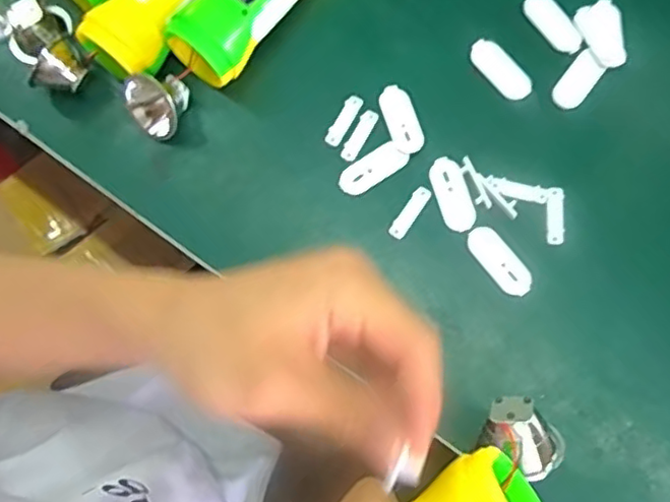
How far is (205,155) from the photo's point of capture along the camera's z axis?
43.4cm

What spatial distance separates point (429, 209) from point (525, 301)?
0.084m

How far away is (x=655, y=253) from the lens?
36.7cm

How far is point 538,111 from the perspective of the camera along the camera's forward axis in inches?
15.88

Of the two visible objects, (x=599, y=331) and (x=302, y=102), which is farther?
(x=302, y=102)

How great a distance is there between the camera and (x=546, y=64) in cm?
40.9

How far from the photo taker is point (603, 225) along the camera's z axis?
376mm

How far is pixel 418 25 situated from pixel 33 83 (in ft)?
0.876

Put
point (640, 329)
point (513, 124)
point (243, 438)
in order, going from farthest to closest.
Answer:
1. point (243, 438)
2. point (513, 124)
3. point (640, 329)

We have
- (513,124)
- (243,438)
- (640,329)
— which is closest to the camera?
(640,329)

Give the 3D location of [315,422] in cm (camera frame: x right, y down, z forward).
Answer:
(-0.7, 6.4, 23.2)

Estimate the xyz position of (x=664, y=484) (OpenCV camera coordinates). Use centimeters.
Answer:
(19.0, 13.5, 33.9)

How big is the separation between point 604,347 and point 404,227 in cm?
14.4

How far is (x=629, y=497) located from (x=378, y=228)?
0.219m

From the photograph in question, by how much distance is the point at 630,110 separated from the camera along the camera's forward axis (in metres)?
0.393

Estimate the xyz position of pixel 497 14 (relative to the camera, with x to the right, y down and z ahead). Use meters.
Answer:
(0.114, -0.165, 0.422)

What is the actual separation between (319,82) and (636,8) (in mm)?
225

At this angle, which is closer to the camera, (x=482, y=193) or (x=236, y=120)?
(x=482, y=193)

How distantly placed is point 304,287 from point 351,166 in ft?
0.640

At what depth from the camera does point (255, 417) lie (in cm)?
23.4

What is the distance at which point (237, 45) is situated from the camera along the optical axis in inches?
16.39

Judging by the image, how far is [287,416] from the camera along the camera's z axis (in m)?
0.233

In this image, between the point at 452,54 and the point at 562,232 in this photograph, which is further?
the point at 452,54
